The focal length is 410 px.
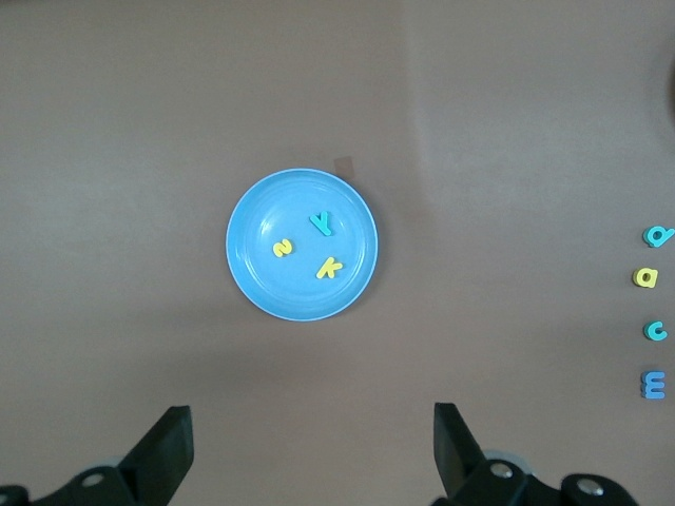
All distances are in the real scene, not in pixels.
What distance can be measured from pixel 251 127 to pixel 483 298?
15.23 inches

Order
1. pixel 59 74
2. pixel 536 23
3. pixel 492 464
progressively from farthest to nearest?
pixel 59 74
pixel 536 23
pixel 492 464

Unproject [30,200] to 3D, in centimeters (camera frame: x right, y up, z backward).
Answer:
(-43.8, 8.0, -57.0)

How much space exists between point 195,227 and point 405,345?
1.081 ft

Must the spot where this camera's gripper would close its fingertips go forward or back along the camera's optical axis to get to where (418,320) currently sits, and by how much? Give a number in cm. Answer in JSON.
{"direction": "forward", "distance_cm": 38.9}

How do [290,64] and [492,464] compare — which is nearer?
[492,464]

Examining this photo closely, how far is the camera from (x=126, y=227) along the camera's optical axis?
1.857 ft

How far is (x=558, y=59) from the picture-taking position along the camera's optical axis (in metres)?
0.52

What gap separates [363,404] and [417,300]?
0.532ft

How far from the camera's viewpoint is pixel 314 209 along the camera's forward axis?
21.40 inches

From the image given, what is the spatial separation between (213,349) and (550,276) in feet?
1.54

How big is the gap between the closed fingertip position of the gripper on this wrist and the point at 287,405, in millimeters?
437

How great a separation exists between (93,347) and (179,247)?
0.20 metres

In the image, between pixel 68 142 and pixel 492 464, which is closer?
pixel 492 464

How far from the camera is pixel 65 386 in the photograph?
58.7 centimetres

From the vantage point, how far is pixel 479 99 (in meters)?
0.53

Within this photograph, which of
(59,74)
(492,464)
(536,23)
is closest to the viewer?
(492,464)

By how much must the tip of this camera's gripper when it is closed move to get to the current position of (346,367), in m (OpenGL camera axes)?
(0.018, -0.089, -0.398)

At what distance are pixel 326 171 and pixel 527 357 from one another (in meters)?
0.37

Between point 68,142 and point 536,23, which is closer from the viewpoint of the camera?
point 536,23

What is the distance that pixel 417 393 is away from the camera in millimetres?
560

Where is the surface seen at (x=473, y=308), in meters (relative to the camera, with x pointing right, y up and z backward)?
(0.177, -0.068, -0.548)

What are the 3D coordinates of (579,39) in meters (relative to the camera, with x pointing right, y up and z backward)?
(0.304, 0.278, -0.516)

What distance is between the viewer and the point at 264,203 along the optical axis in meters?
0.54

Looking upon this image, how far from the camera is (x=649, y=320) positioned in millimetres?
536

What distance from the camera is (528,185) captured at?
1.747 feet

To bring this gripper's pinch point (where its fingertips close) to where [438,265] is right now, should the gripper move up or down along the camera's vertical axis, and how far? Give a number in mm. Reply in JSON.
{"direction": "up", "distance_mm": 52}
